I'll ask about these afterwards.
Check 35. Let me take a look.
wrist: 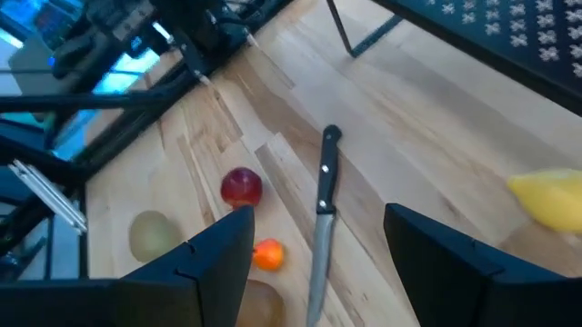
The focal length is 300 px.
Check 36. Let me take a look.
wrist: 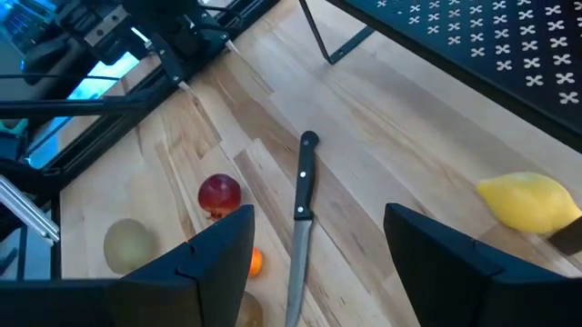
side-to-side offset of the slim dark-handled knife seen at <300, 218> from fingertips Left: 0.3 in.
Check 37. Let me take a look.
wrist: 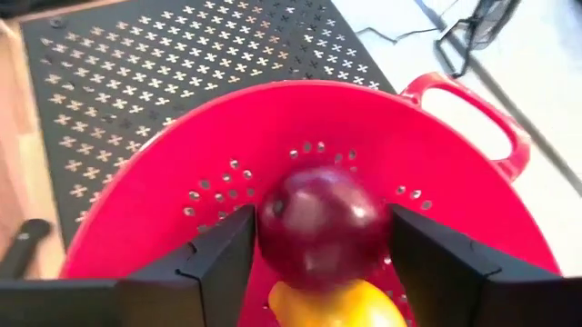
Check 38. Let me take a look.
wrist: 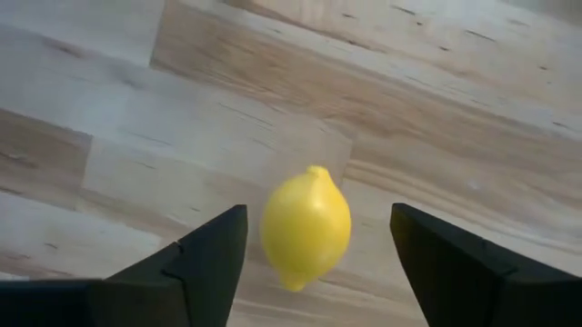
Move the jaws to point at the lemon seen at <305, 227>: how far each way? Left: 0.3 in, then down: 0.6 in.
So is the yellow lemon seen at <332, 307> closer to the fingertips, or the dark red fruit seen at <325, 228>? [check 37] The dark red fruit.
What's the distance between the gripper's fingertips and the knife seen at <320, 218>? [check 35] 7.8 in.
